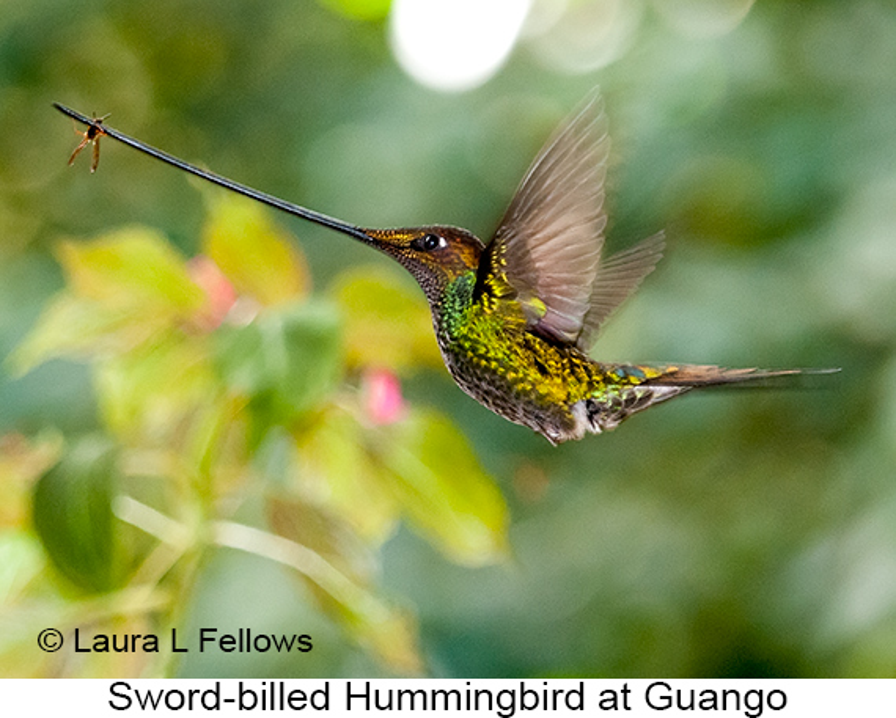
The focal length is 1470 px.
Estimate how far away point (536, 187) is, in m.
0.268
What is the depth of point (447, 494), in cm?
42.2
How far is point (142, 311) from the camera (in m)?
0.428
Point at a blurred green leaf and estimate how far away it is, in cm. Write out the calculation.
Position in the image: (112, 299)
Edges: (11, 355), (183, 260)
Span in pixels = sqrt((183 - 11)**2 + (355 - 260)**2) = 196 px
Real span ~ 5.7 cm
Distance from the camera = focal length * real span / span in pixels = 1470 * 5.7 / 196 = 42.8 cm
